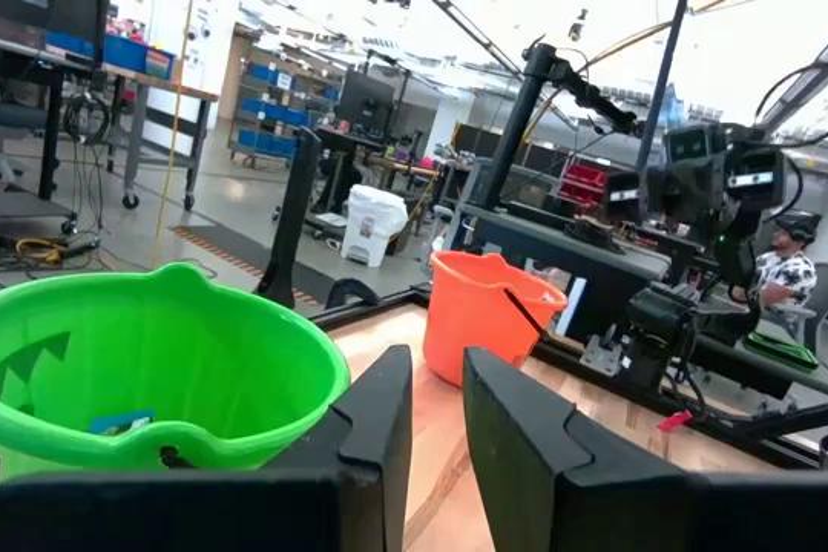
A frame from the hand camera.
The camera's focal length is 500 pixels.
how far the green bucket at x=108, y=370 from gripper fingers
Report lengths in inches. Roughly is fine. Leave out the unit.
9
